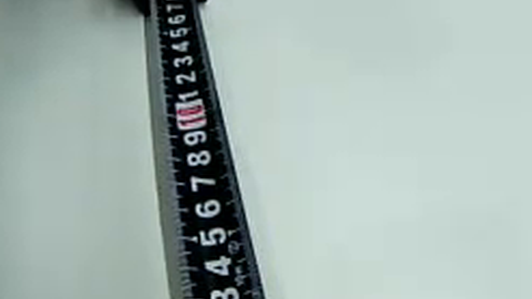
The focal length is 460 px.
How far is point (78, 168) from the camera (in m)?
0.169
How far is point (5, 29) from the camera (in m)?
0.230
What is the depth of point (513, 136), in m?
0.168
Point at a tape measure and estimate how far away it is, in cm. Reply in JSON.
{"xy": [214, 267], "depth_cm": 13.6}
